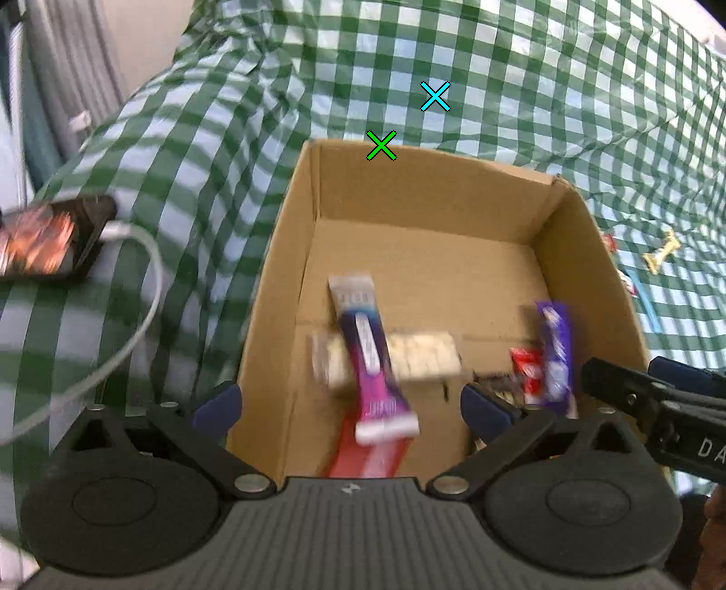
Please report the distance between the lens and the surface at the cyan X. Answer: 43.6 cm
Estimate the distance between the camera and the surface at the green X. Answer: 28.0 cm
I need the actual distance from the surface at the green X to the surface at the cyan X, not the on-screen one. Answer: 25.5 cm
